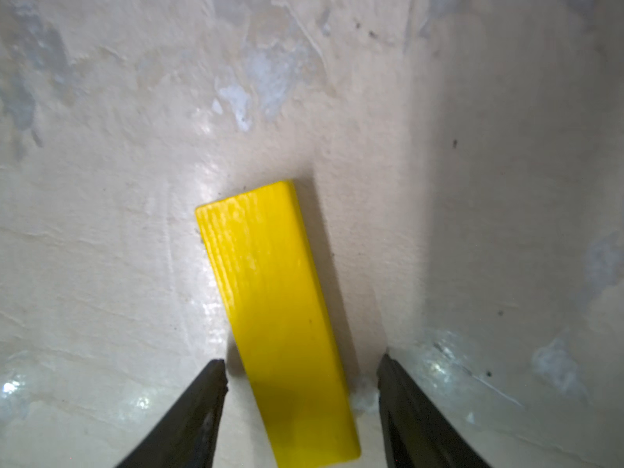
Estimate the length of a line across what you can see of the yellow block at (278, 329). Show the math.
Real span ≈ 3.1 cm
Opposite edges: (236, 341), (328, 317)
Span in pixels = √((328 - 236)² + (341 - 317)²) = 95 px
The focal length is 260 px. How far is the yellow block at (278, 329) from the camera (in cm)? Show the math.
Distance = focal length · real span / span in pixels = 260 · 3.1 / 95 = 8.5 cm
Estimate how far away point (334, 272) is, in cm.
9.5
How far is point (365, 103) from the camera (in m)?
0.09
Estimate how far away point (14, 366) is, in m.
0.11
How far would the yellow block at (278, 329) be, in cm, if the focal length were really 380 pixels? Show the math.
Distance = focal length · real span / span in pixels = 380 · 3.1 / 95 = 12.4 cm
